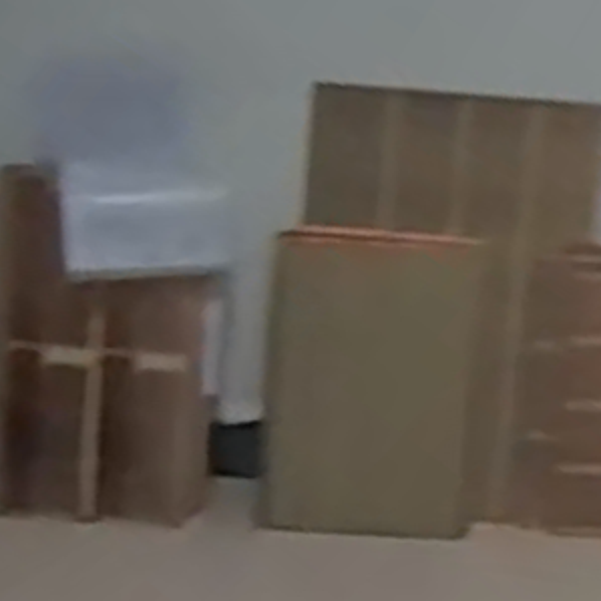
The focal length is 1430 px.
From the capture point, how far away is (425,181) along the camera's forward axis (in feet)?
5.723

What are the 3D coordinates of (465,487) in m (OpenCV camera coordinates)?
(0.219, 0.249, 1.885)

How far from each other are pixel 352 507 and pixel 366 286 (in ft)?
1.005

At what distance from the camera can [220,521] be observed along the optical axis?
186.7cm

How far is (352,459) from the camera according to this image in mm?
1861

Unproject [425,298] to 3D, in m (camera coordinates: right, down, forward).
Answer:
(0.157, -0.003, 1.800)

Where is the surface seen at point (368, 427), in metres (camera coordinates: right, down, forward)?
(0.089, 0.165, 1.855)

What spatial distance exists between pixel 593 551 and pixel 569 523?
5.2 centimetres

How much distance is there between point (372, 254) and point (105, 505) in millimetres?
465

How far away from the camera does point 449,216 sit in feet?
5.804

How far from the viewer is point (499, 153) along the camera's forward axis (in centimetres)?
175.2

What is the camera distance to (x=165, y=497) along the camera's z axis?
6.027ft

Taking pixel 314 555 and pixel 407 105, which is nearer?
pixel 407 105

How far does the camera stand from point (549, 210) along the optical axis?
1791 millimetres

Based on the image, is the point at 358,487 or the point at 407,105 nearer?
the point at 407,105

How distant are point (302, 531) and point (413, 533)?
0.491 feet

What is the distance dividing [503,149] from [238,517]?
1.920 feet

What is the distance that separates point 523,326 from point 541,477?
213 mm

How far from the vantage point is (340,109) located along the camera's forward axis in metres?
1.669

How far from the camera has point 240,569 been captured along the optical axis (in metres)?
1.881
